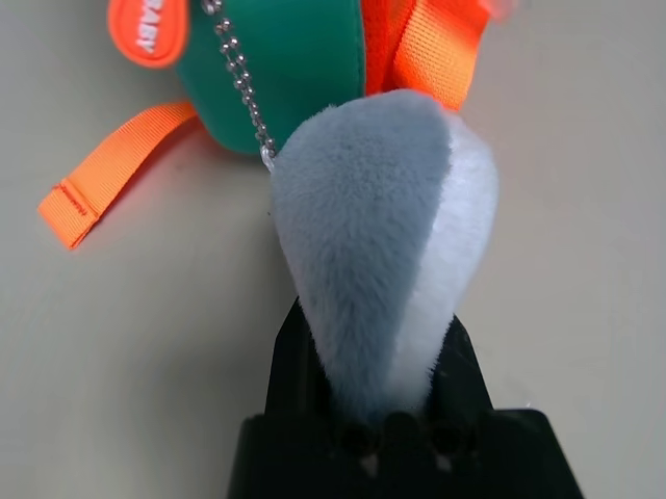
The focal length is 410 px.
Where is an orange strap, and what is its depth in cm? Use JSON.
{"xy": [79, 200], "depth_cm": 16.5}
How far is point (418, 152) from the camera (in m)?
0.07
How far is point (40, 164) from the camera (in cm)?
17.6
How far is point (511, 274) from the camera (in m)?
0.16
